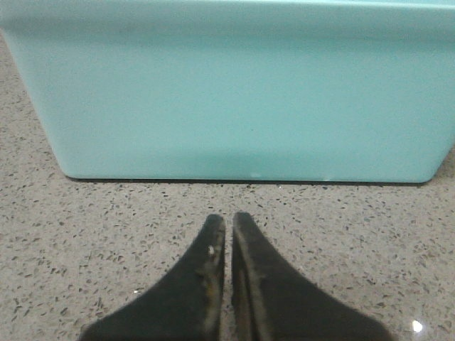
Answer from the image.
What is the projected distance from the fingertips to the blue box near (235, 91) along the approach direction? 7.1 centimeters
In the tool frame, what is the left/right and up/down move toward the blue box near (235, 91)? 0.5 centimeters to the right, then 4.2 centimeters up
